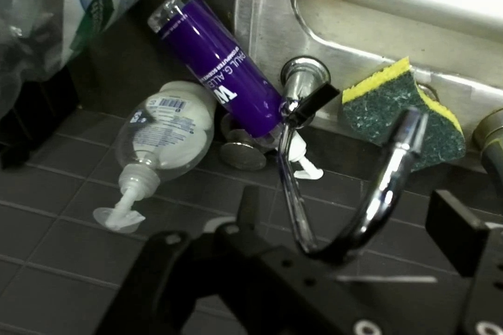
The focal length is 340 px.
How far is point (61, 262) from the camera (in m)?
0.298
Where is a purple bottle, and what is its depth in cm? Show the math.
Location: (184, 22)
Opposite edges: (201, 82), (239, 47)
Span in pixels = sqrt((239 - 201)^2 + (82 - 47)^2) = 52 px
Physical span: about 4.3 cm
Distance = focal length * physical span / span in pixels = 340 * 4.3 / 52 = 28.1 cm
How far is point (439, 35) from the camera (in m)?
0.304
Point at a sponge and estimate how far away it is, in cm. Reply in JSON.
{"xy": [387, 92], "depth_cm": 28.7}
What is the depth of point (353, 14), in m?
0.300
